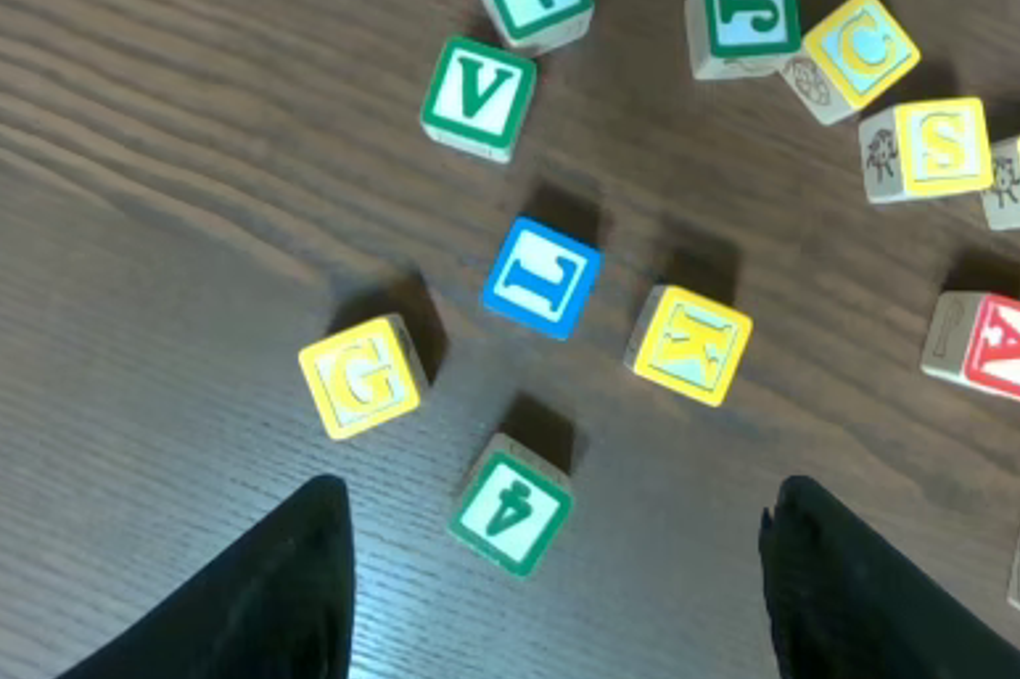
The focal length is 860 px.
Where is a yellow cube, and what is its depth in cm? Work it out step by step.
Pixel: (691, 336)
Edge pixels: (637, 322), (737, 364)
Apparent size = √((737 − 637)² + (364 − 322)²) = 108 px
True size ≈ 3.4 cm
Depth = focal length × true size / apparent size = 860 × 3.4 / 108 = 27.1 cm
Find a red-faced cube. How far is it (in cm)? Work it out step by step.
Pixel: (997, 339)
Edge pixels: (981, 390), (1007, 299)
Apparent size = √((1007 − 981)² + (390 − 299)²) = 95 px
True size ≈ 3.0 cm
Depth = focal length × true size / apparent size = 860 × 3.0 / 95 = 27.2 cm
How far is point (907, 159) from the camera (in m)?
0.276
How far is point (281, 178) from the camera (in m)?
0.297
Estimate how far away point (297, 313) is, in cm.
29.4
